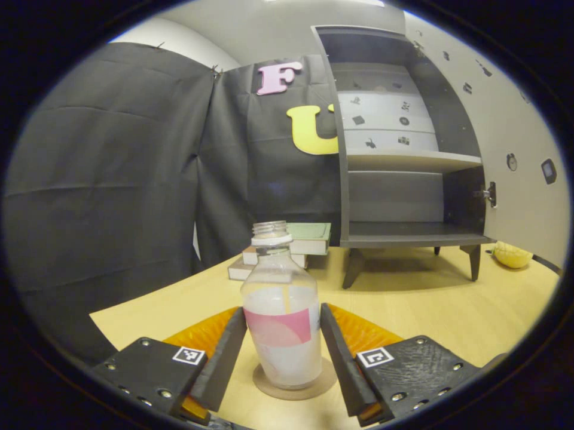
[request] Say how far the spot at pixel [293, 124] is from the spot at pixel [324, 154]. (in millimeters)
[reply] 258 mm.
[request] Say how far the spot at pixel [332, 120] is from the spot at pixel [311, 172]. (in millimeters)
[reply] 331 mm.
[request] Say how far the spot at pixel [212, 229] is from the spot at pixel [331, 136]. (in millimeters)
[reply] 866 mm.
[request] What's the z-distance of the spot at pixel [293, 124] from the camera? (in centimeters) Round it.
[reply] 88 cm.
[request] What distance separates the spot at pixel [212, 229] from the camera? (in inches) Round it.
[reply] 42 in.
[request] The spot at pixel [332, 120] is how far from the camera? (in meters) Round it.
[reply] 0.82 m.
